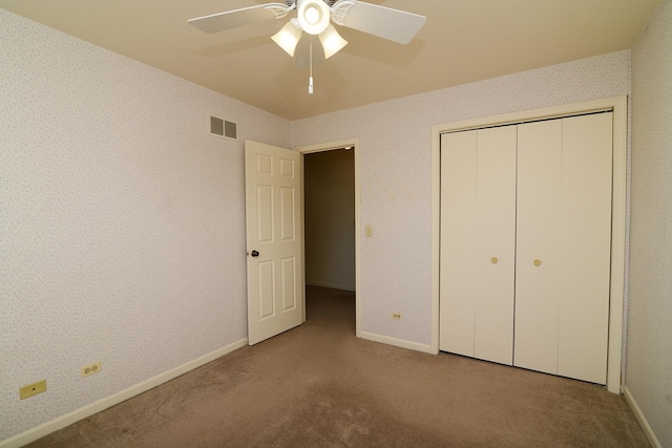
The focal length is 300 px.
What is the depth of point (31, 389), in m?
1.794
